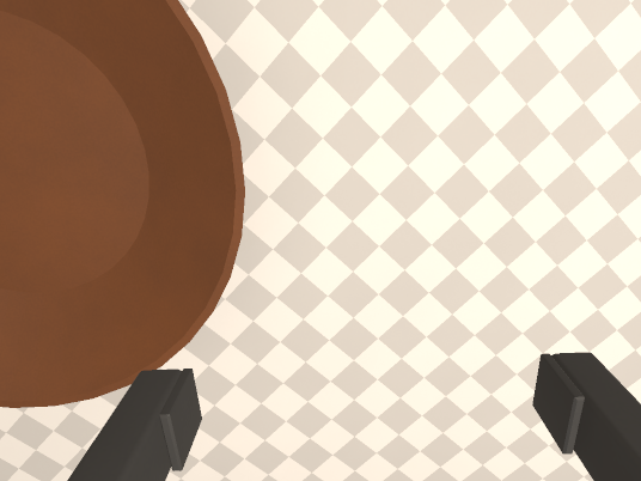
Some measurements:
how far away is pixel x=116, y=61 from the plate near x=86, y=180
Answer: I get 4.4 centimeters.
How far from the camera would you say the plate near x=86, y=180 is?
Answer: 15.9 centimeters from the camera.
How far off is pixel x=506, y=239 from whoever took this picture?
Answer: About 16.8 centimeters.
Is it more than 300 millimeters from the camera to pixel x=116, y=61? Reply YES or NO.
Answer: NO.
